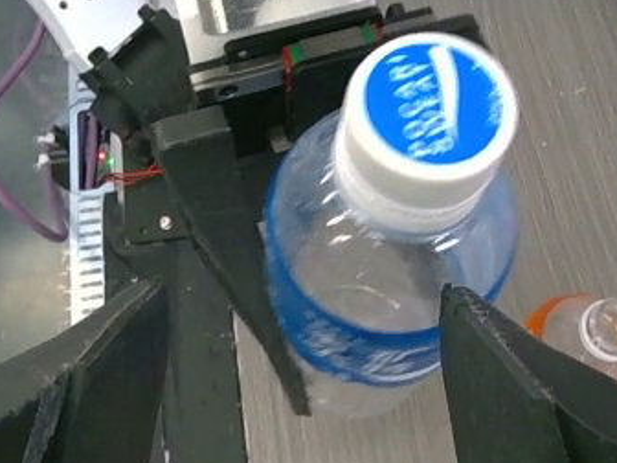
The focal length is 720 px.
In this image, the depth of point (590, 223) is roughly 60.0 centimetres.
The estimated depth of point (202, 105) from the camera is 21.1 centimetres.
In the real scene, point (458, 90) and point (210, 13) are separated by 6.9 centimetres, point to point.
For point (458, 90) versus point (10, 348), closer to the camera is point (458, 90).
